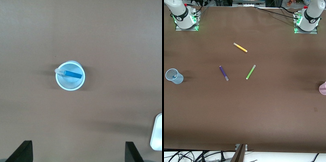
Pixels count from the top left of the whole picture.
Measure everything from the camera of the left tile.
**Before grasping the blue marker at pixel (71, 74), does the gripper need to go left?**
yes

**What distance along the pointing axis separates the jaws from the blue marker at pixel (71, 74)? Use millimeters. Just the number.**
372

